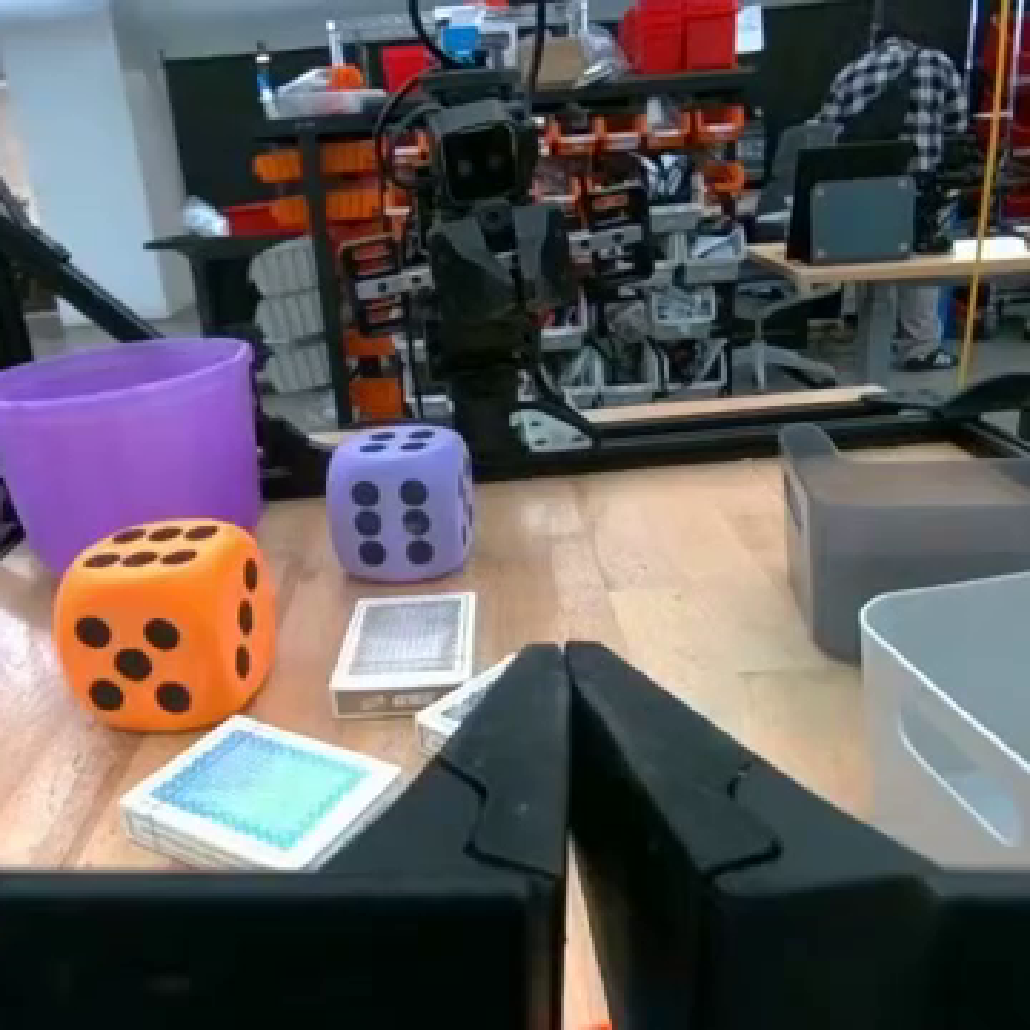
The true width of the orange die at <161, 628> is 10 centimetres.
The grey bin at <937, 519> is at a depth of 41 centimetres.
